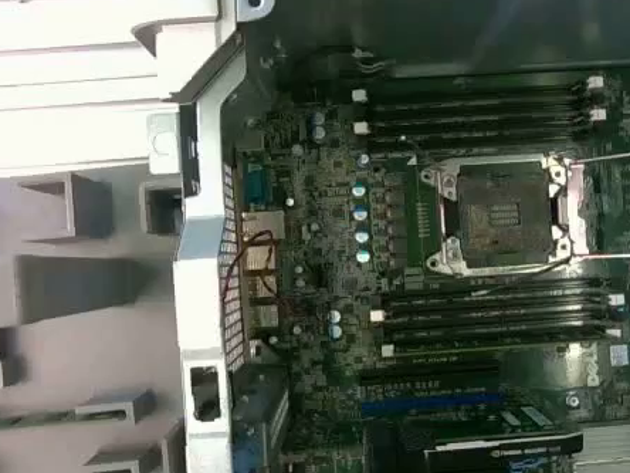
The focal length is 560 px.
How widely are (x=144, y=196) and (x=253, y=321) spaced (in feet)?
0.32

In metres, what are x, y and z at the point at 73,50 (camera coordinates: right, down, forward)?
(-0.163, -0.126, 0.392)

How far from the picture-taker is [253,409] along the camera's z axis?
0.26 meters

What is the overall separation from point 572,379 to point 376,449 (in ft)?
0.85

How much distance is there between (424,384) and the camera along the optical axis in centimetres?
35.1

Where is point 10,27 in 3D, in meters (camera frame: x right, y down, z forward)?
(-0.206, -0.142, 0.395)

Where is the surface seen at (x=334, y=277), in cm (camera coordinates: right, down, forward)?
(1.3, 2.6, 35.8)

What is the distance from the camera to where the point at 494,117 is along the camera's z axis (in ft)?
1.16

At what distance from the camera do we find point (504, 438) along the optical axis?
28.0cm

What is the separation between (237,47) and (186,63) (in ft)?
0.07

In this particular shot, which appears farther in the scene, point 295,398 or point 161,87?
point 295,398

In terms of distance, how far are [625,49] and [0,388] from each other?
43.9 centimetres

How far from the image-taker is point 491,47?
0.32 metres

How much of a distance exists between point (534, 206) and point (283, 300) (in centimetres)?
17.0

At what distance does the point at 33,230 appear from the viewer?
381 millimetres

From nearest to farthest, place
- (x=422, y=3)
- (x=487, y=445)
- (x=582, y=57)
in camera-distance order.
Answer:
1. (x=422, y=3)
2. (x=487, y=445)
3. (x=582, y=57)

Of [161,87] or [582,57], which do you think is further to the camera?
[582,57]

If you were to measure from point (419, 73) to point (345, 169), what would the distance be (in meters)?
0.08

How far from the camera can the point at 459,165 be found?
0.35m

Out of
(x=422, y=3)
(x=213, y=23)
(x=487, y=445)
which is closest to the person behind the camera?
(x=213, y=23)

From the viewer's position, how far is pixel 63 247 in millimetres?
380

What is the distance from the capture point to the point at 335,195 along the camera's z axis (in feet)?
1.18
